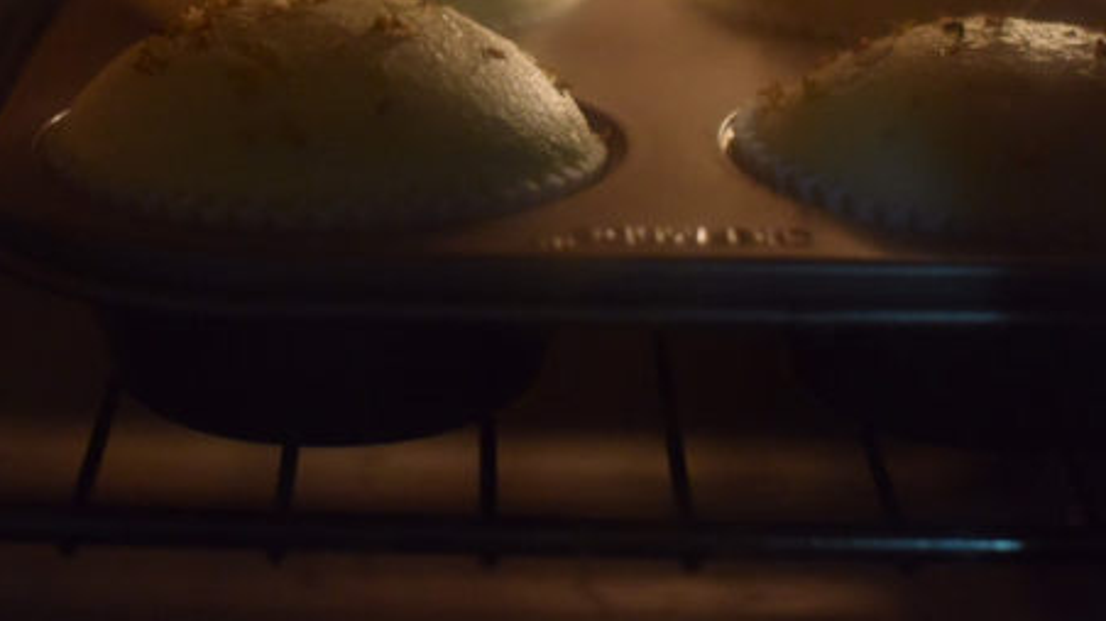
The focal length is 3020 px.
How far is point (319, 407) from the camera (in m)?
0.424
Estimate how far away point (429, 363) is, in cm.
42.6
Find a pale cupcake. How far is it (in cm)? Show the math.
Position in the image: (324, 116)
Endpoints: (59, 121), (588, 125)
Size in the image = sqrt((588 - 59)^2 + (125 - 121)^2) = 529 px
True size: about 7.3 cm
Depth = focal length * true size / size in the image = 3020 * 7.3 / 529 = 41.7 cm
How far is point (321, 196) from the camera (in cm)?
40.7
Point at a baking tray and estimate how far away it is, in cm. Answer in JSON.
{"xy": [617, 218], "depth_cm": 40.6}
